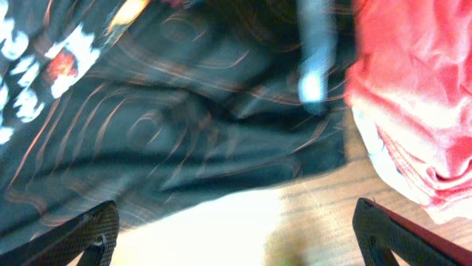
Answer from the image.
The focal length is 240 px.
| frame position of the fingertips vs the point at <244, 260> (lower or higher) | higher |
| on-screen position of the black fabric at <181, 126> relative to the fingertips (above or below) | above |
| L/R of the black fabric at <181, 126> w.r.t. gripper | left |
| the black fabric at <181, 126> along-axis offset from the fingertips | 4 in |
